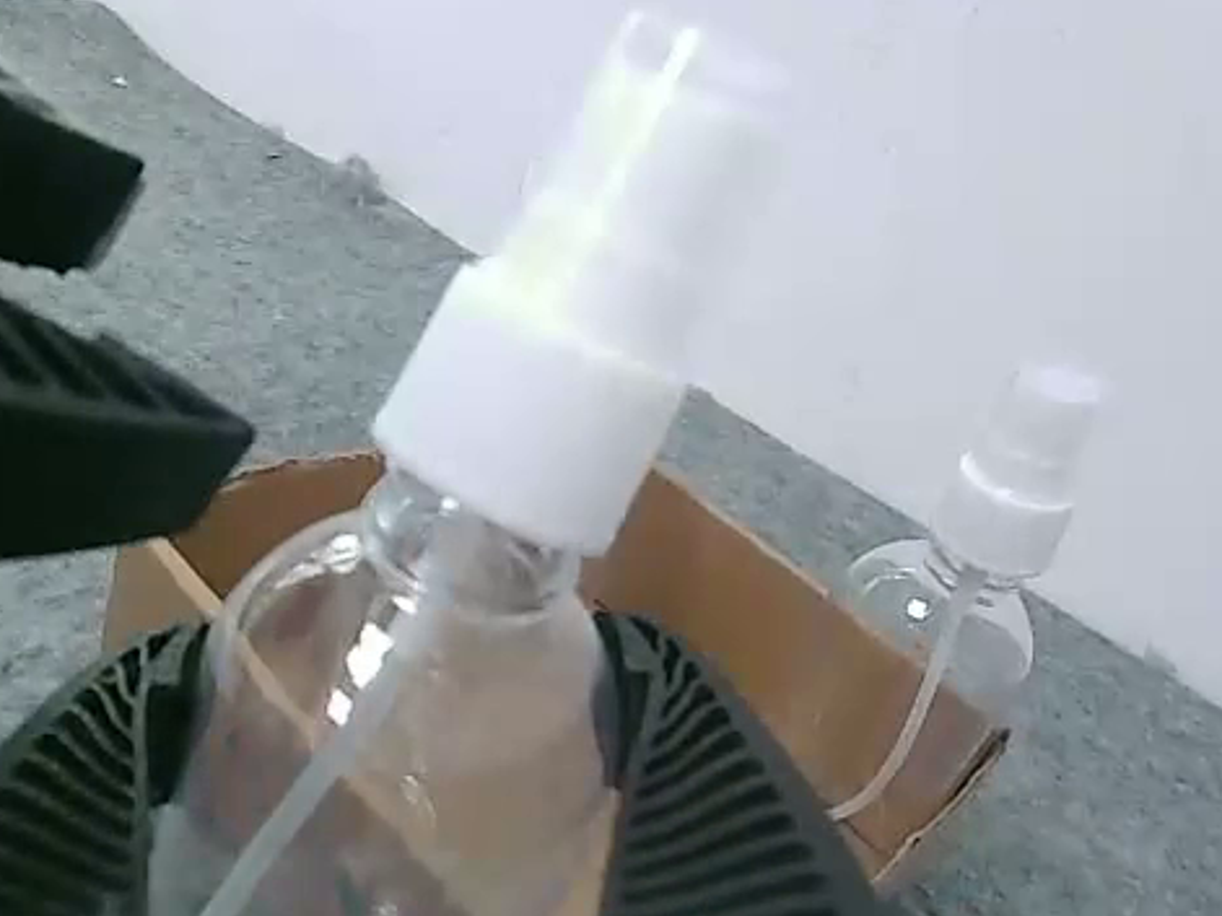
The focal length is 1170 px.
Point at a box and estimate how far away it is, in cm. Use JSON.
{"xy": [681, 569], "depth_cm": 32.8}
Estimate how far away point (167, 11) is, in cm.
65.1
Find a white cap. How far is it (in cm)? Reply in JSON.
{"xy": [1007, 504], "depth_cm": 22.5}
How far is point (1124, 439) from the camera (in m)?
0.418
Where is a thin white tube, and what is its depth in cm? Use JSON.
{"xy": [969, 590], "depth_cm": 24.5}
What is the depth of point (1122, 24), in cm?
38.9
